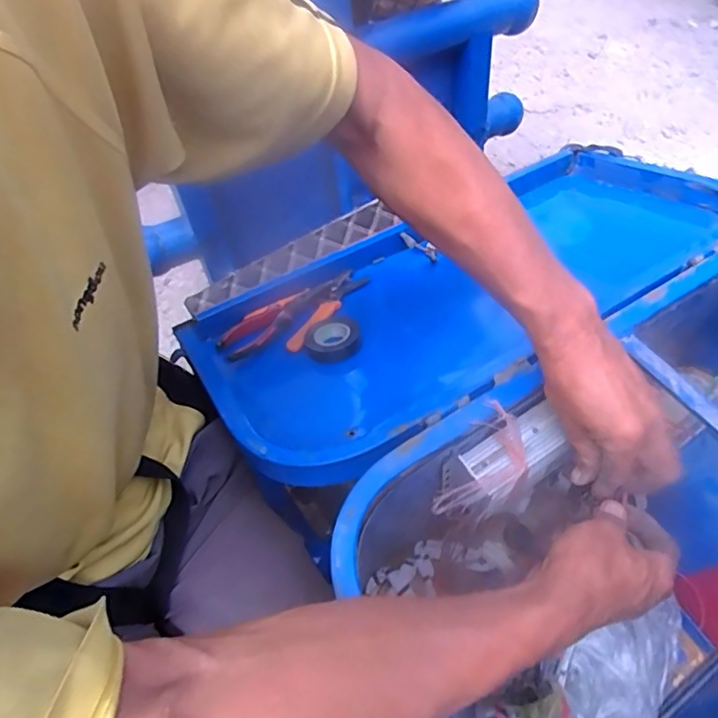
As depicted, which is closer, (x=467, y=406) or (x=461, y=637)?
(x=461, y=637)

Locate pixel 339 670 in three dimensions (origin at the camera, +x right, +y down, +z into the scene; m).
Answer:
(-0.010, 0.154, 0.257)

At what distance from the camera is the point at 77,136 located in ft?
0.862

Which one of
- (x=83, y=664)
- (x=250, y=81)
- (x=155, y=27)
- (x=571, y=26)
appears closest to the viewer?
(x=83, y=664)

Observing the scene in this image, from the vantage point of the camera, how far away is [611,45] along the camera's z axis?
162.3cm

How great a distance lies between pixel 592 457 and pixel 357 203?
20.15 inches

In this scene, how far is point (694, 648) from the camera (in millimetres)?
561

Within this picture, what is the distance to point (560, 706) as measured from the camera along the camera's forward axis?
476 mm

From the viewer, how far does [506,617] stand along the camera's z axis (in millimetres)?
309

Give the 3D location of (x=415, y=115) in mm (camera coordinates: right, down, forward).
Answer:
(41, -175, 376)

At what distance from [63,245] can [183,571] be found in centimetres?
34.6

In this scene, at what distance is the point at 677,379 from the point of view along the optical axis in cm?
44.0

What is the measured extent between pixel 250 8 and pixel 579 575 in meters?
0.396

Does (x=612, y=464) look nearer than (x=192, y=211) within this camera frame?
Yes

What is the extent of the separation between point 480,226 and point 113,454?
314 mm

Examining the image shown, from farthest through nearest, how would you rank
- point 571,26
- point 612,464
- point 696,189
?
point 571,26 → point 696,189 → point 612,464

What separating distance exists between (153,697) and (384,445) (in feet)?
0.766

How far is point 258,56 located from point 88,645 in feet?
1.030

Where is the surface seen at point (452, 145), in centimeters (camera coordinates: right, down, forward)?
(7.0, -15.9, 38.7)

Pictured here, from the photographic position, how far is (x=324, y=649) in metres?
0.268

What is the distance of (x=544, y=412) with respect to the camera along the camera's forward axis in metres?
0.453

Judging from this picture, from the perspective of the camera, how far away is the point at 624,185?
28.84 inches
